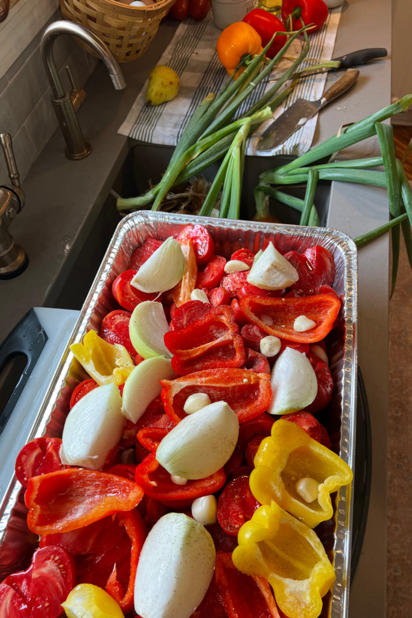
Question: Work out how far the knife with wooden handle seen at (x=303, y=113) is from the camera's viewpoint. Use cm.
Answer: 98.0 cm

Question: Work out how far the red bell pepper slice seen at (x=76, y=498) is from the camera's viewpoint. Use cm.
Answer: 47.0 cm

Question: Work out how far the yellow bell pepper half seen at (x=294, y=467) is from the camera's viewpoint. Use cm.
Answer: 48.8 cm

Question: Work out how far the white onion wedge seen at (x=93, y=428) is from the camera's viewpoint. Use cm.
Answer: 48.0 cm

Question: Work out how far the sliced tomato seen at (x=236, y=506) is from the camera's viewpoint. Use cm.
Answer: 46.3 cm

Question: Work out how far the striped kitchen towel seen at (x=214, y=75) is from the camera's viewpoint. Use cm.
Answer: 111.4 cm

